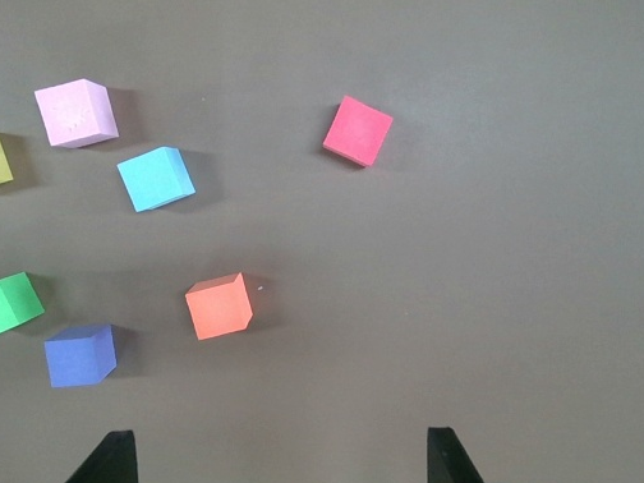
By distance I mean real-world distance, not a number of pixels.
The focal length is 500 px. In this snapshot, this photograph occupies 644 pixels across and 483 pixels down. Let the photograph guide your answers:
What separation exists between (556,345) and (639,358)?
0.12 m

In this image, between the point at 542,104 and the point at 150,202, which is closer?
the point at 150,202

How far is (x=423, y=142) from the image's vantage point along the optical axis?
2.051 ft

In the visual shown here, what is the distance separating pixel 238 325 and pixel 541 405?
42.7 centimetres

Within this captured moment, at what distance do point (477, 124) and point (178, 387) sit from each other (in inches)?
20.53

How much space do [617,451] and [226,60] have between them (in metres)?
0.74

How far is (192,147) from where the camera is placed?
62.3cm

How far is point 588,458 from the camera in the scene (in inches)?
26.84

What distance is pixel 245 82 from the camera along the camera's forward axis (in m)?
0.61

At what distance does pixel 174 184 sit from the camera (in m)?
0.57

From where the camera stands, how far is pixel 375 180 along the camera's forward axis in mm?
631

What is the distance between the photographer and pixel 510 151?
62.7cm

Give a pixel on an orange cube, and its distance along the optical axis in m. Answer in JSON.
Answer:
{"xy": [219, 306], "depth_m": 0.588}

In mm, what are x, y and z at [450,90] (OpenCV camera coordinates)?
(158, -187, 617)

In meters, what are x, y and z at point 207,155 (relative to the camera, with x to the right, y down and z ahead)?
(-0.144, -0.108, 0.625)

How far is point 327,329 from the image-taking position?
65.5 centimetres

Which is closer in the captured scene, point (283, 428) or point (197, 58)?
point (197, 58)

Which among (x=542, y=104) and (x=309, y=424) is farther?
(x=309, y=424)
